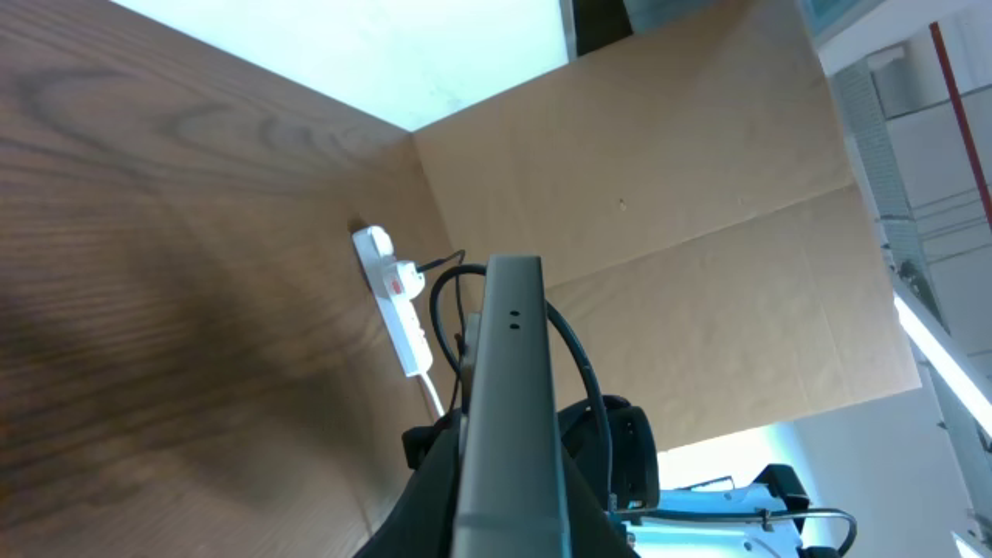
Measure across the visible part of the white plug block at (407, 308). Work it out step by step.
Real size ≈ 20.4 cm
Endpoints: (375, 226), (430, 366)
Apparent size = √((430 - 375)² + (366 - 226)²) = 150 px
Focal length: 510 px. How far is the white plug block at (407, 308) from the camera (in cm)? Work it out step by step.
Distance = focal length · real size / apparent size = 510 · 20.4 / 150 = 69.4 cm
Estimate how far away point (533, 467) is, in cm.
7.2
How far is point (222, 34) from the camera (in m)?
0.501
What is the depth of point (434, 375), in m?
0.759
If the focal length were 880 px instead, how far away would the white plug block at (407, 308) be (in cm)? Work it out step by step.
Distance = focal length · real size / apparent size = 880 · 20.4 / 150 = 119.7 cm
